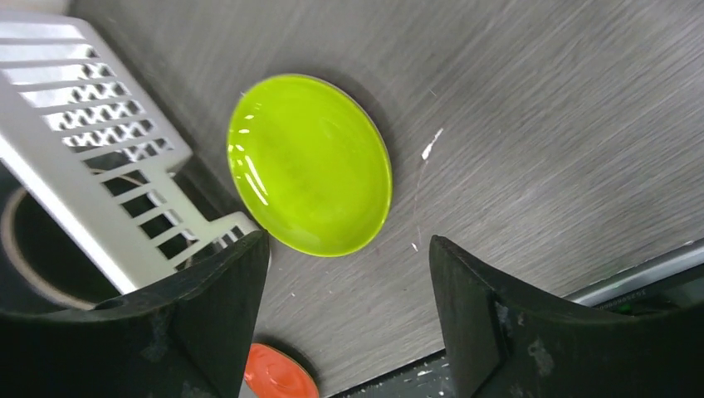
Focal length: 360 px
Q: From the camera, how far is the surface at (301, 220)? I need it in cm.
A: Around 32.4 cm.
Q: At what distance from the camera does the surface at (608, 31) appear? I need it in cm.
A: Around 19.3 cm.
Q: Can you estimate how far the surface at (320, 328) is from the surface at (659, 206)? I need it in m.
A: Around 0.318 m.
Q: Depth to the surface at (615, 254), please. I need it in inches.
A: Around 9.4 in.
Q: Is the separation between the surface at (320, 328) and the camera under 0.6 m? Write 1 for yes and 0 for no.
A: 1
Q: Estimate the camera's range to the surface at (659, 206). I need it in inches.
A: Around 8.6 in.
